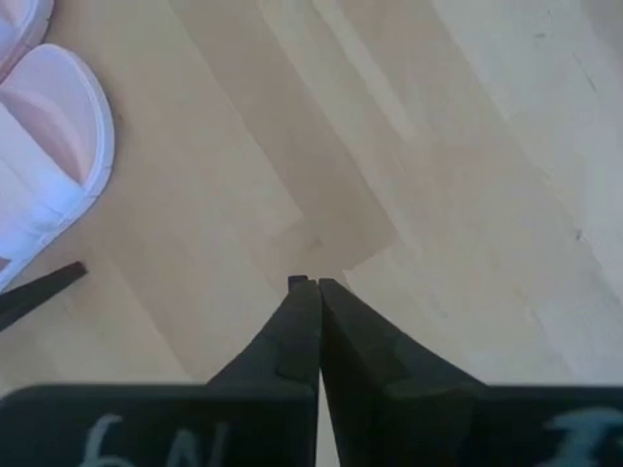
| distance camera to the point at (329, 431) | 30.9 cm. |
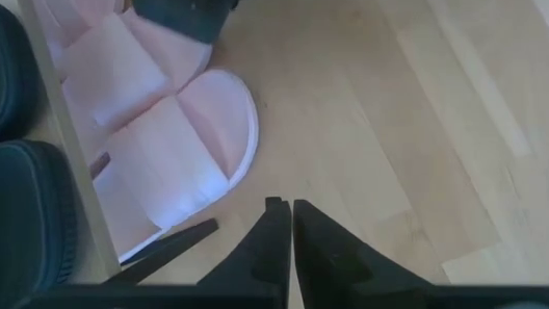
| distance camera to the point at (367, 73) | 28.8 cm. |
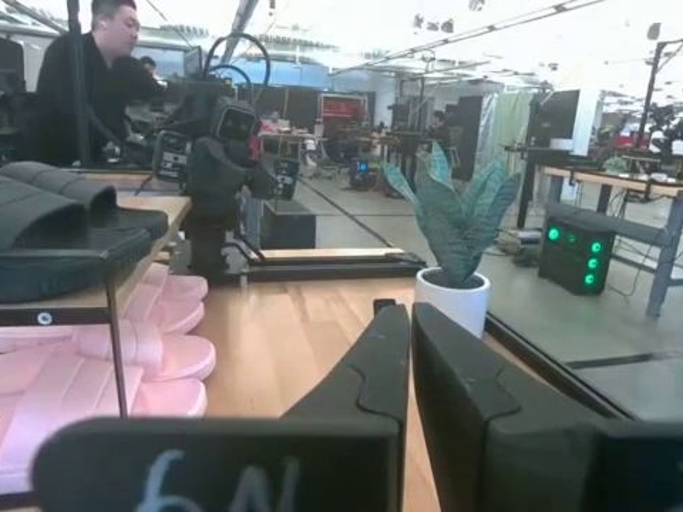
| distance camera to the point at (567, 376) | 47.9 cm. |
